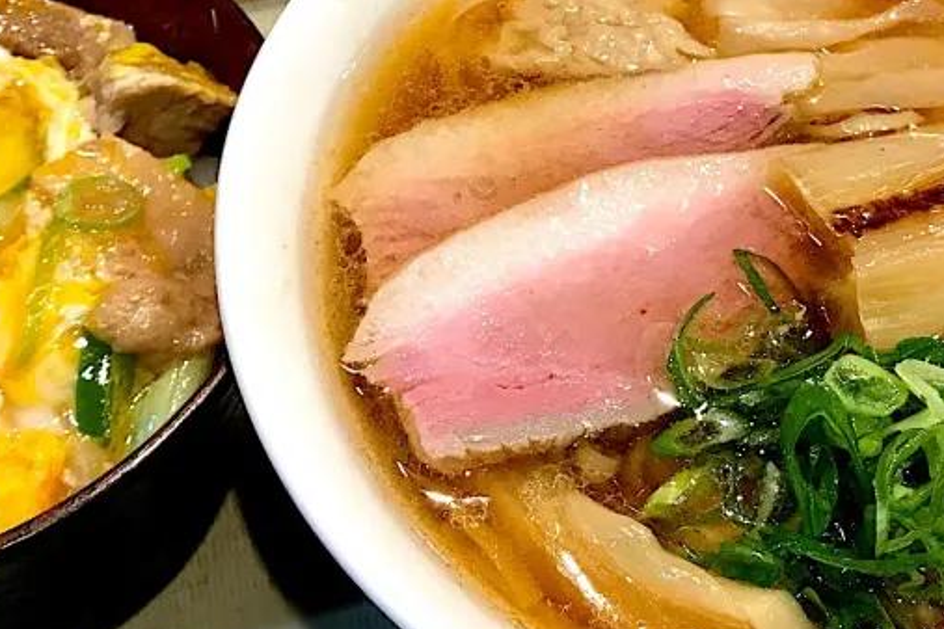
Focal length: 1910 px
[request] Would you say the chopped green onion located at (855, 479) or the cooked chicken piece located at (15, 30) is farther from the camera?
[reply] The cooked chicken piece.
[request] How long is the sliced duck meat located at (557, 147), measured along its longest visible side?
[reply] Roughly 84 mm.
